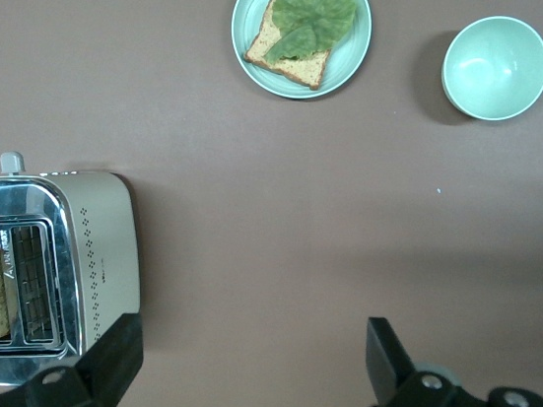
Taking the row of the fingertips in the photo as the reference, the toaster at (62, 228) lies above it.
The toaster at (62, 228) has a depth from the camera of 43.4 cm.
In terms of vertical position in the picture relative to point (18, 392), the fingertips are further up.
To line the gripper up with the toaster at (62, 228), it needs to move 23.8 cm to the left.
